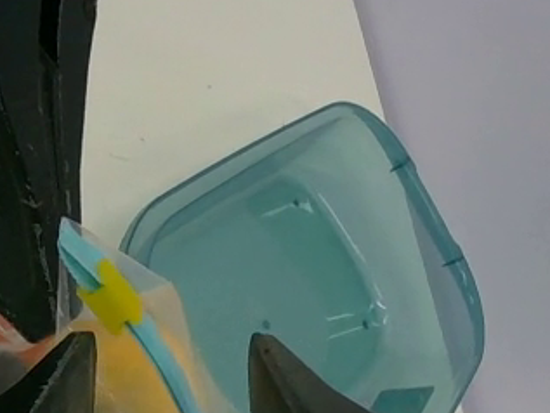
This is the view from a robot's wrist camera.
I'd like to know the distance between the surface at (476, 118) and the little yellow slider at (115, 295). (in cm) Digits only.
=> 66.1
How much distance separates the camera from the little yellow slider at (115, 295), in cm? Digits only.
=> 14.2
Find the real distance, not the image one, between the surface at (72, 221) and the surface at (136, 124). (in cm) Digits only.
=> 37.5
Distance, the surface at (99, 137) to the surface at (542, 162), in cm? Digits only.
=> 43.5
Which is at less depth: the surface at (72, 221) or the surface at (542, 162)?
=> surface at (72, 221)
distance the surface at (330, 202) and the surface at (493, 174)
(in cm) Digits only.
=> 18.9
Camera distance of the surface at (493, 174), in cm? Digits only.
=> 72.9
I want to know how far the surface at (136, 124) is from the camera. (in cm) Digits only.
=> 51.8
